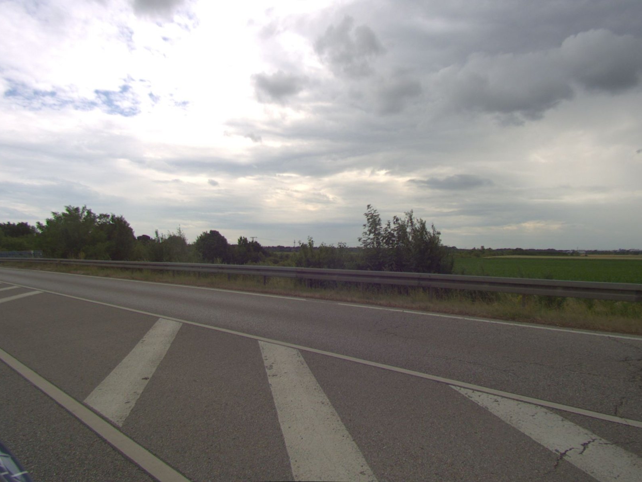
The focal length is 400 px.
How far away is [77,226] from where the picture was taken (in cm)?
3216

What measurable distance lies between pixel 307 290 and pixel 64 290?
8.86 metres

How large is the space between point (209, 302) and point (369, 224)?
19.1ft

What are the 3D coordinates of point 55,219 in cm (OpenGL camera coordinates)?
(-2416, 187, -3546)

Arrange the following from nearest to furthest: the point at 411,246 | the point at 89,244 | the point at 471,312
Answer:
the point at 471,312, the point at 411,246, the point at 89,244

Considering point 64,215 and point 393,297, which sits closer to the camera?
point 393,297

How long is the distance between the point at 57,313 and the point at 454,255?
11.3 metres

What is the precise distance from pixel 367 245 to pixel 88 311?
28.1ft

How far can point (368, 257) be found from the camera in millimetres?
13176

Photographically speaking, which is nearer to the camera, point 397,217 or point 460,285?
point 460,285

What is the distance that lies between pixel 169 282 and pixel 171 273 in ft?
16.9

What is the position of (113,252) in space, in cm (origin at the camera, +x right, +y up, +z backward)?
(-1822, -96, -3447)

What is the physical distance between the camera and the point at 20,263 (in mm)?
32677

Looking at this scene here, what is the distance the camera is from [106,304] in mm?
9977

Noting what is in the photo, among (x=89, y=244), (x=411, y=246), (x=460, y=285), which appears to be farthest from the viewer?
(x=89, y=244)

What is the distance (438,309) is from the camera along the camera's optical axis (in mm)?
8559

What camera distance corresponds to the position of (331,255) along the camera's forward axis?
46.3 feet

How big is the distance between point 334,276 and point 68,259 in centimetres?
2289

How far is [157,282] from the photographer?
1624 centimetres

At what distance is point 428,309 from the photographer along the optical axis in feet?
28.8

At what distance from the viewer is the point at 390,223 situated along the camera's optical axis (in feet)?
42.2

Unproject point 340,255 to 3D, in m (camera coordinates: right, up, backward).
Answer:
(0.65, -0.47, -13.50)

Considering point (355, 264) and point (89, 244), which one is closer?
point (355, 264)
